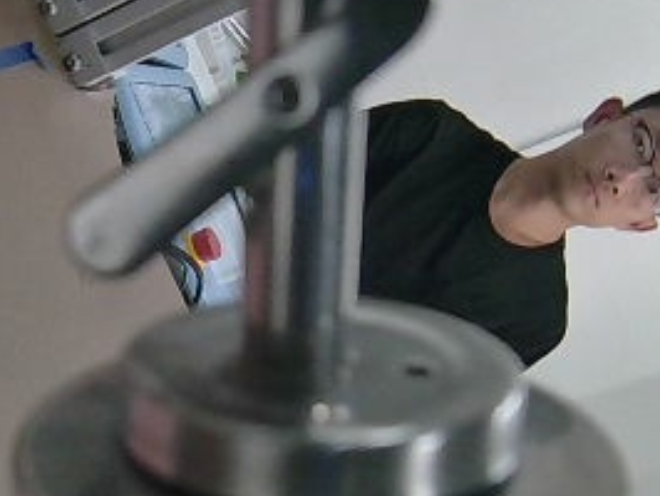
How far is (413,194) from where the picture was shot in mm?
1759

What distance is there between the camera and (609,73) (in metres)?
2.539

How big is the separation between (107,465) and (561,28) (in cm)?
244.4

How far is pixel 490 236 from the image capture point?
1.784 meters

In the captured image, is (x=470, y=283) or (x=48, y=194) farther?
(x=470, y=283)

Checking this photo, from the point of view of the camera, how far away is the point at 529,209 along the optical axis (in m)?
1.772

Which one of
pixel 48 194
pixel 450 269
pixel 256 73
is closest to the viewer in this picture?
pixel 256 73

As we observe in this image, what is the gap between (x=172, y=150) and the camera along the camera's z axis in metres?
0.180

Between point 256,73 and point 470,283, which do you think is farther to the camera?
point 470,283

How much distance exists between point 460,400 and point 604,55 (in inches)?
96.24

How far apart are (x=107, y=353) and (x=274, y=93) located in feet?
1.350

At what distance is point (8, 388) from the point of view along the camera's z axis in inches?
18.41

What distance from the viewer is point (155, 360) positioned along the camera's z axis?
19.3cm

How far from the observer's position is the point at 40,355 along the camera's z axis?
0.505m

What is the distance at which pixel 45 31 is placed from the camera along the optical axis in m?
0.643

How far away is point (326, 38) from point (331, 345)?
5.0 centimetres

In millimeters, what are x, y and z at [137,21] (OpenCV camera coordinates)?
(-105, -124, 633)

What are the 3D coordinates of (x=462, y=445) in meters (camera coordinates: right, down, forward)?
(0.020, 0.030, 0.178)

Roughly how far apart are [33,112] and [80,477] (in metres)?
0.445

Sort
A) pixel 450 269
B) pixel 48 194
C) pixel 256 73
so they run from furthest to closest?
pixel 450 269 > pixel 48 194 > pixel 256 73

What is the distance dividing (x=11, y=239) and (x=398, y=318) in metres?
0.343

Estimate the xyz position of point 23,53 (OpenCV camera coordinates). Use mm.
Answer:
(-164, -105, 612)
